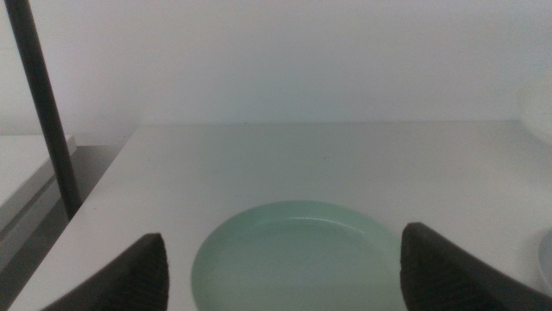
Which vertical direction in the image should the gripper move in to avoid contact with the mint bowl at (297,258)?
Answer:
Up
Along the camera's axes, how far is it from the mint bowl at (297,258) to the dark upright pole at (43,112) in each of left/right, up/down and forward/back? [millimetres]
Answer:
Left 251 mm, up 138 mm and forward 31 mm
